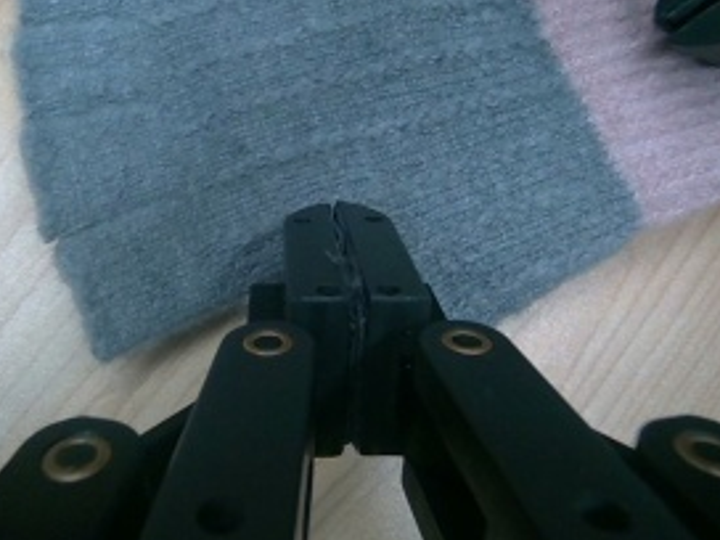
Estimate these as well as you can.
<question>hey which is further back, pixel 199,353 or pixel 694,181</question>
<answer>Pixel 694,181.</answer>
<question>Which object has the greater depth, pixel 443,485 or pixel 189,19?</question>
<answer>Pixel 189,19.</answer>
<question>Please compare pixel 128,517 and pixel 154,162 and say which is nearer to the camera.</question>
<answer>Pixel 128,517.</answer>
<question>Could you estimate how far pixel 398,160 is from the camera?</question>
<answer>About 4.7 inches.</answer>
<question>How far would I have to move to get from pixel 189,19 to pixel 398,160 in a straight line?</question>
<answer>About 2.2 inches.</answer>
